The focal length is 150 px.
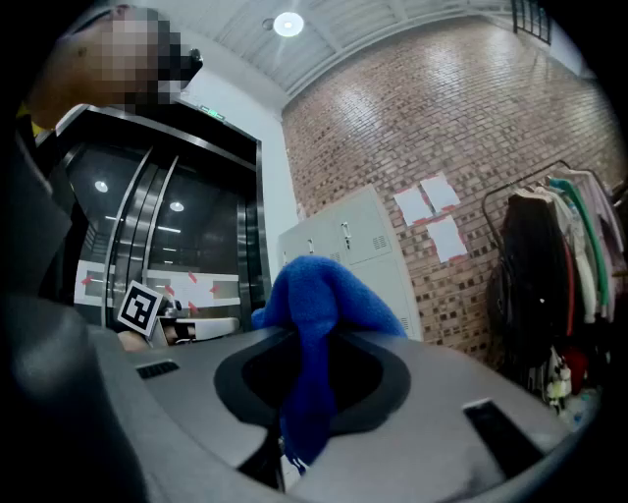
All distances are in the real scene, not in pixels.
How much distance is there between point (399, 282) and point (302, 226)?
30.81 inches

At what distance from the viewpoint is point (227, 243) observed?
3.839ft

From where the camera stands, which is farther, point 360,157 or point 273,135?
point 273,135

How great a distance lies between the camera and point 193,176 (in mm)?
1078

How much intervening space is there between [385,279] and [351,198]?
0.527 m

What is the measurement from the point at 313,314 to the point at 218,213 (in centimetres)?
145.7

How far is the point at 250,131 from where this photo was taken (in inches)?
65.77

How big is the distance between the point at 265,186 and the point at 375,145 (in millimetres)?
1227

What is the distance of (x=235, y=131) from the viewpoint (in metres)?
1.384

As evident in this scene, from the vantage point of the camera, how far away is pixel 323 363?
81mm

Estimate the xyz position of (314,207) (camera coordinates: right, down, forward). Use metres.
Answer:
(-0.009, -0.479, 1.647)

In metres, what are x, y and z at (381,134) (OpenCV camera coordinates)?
(0.667, -1.172, 1.202)

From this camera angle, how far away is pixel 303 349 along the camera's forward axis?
0.270 feet

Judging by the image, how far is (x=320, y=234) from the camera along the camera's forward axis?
40.23 inches

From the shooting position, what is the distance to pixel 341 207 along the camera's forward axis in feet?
3.080

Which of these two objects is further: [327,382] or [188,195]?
[188,195]

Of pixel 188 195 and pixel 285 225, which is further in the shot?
pixel 285 225

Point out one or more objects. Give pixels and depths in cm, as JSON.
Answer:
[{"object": "cloth", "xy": [316, 335], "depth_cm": 8.1}]
